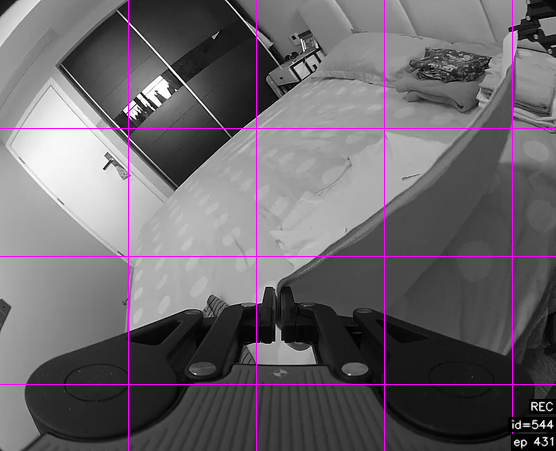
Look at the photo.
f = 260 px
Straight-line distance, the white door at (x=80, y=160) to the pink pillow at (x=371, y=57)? 2.50 meters.
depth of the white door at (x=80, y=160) 1.86 meters.
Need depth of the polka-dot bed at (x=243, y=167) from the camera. 1.10 meters.
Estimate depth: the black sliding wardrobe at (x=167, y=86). 1.99 meters.
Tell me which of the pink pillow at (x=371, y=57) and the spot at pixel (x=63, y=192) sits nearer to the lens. The pink pillow at (x=371, y=57).
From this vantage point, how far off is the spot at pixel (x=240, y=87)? 2.26 meters.
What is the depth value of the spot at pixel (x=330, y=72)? 1.22 meters.
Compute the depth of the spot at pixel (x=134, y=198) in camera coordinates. 2.25 meters.
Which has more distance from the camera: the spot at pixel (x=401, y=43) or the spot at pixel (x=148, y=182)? The spot at pixel (x=148, y=182).
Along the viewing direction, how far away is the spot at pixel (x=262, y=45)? 2.16 meters.
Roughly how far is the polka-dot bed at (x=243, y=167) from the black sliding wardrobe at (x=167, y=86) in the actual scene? 1.67 meters.
